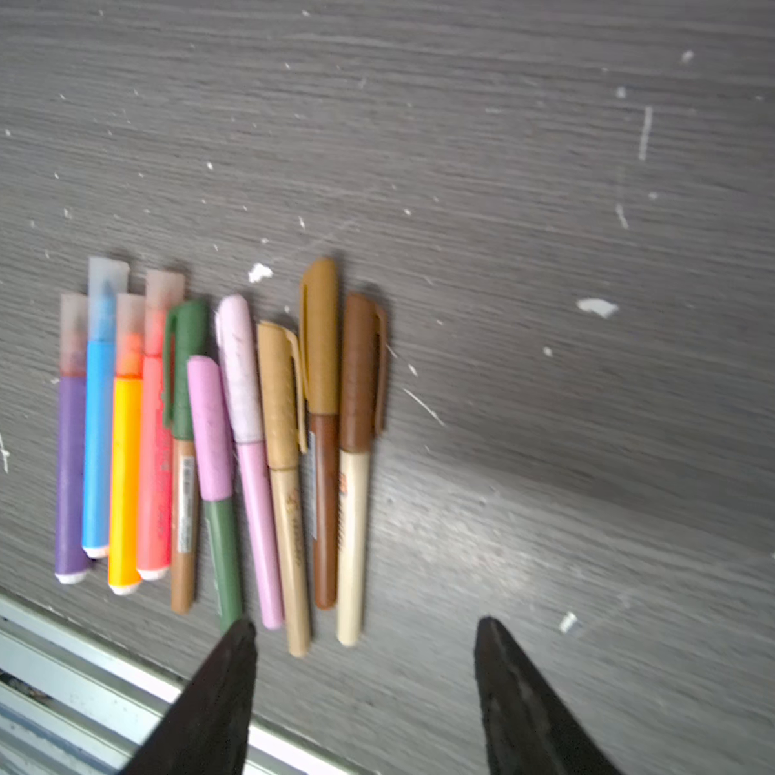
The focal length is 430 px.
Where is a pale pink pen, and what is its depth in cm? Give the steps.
Pixel: (234, 327)
Opposite edges: (229, 296), (278, 627)
Size in pixels = sqrt((278 - 229)**2 + (627 - 296)**2) = 335 px
Actual size ~ 13.7 cm
Depth = focal length * actual size / size in pixels = 430 * 13.7 / 335 = 17.6 cm
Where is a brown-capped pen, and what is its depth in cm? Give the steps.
Pixel: (320, 281)
Opposite edges: (319, 259), (322, 609)
Size in pixels = sqrt((322 - 319)**2 + (609 - 259)**2) = 350 px
Actual size ~ 13.6 cm
Depth = focal length * actual size / size in pixels = 430 * 13.6 / 350 = 16.7 cm
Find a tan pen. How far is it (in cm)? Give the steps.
Pixel: (281, 380)
Opposite edges: (277, 326), (302, 655)
Size in pixels = sqrt((302 - 277)**2 + (655 - 326)**2) = 330 px
Actual size ~ 13.5 cm
Depth = focal length * actual size / size in pixels = 430 * 13.5 / 330 = 17.6 cm
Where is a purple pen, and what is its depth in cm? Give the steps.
Pixel: (75, 305)
Opposite edges: (72, 293), (72, 583)
Size in pixels = 583 - 293 = 290 px
Actual size ~ 13.2 cm
Depth = focal length * actual size / size in pixels = 430 * 13.2 / 290 = 19.6 cm
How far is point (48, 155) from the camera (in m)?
0.215
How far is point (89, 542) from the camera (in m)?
0.207
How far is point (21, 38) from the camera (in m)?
0.213
